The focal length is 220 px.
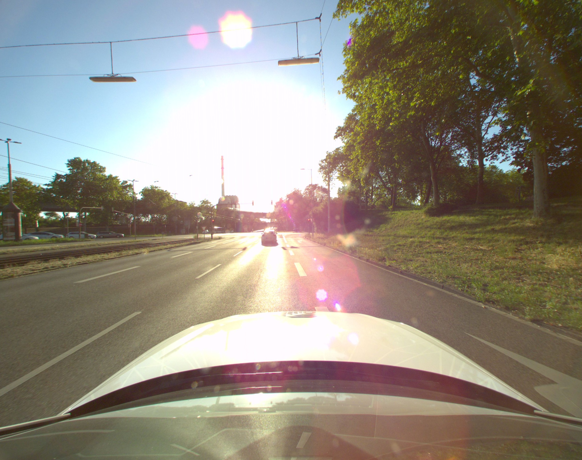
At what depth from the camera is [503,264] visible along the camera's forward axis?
273 inches

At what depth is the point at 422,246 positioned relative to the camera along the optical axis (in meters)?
11.9

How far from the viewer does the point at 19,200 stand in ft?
140

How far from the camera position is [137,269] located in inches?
341

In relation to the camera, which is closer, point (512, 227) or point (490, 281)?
point (490, 281)

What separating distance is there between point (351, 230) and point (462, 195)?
1882 cm

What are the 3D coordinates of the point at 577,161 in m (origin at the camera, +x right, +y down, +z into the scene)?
(28.24, -6.60, 21.75)

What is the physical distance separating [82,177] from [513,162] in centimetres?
6619

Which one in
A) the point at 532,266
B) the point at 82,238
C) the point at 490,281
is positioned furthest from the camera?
the point at 82,238

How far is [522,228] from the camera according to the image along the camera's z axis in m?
9.85

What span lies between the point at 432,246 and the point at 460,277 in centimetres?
601

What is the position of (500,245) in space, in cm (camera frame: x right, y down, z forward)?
(735, 59, 778)

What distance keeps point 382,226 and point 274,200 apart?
19831mm

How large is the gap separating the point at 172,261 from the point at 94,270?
2914mm

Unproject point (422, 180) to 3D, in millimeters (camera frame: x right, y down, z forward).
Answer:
(25574, -9455, 43703)

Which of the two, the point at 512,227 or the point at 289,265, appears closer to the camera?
the point at 289,265

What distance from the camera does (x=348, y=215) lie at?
1524 inches

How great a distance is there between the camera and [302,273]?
7640 millimetres

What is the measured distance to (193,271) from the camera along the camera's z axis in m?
8.17

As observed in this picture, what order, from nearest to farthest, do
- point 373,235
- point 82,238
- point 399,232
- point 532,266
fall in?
point 532,266 < point 399,232 < point 373,235 < point 82,238

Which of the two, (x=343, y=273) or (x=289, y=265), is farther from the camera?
(x=289, y=265)

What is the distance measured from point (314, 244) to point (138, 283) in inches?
677

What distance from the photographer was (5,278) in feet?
25.0
